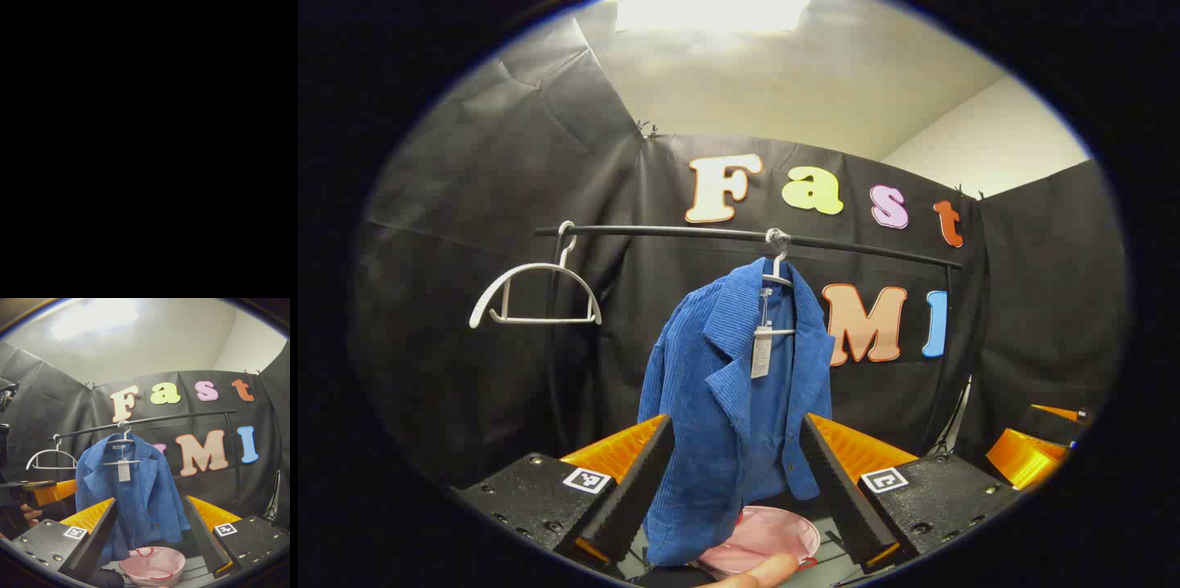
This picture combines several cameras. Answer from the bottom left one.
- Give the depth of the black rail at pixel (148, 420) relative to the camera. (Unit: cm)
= 54.0
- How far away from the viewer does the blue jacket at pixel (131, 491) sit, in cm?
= 50.2
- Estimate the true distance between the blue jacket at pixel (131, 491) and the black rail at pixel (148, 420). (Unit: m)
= 0.345
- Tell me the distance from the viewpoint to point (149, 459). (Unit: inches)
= 20.7
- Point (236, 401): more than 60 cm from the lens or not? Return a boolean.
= true
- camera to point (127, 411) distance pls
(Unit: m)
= 1.024
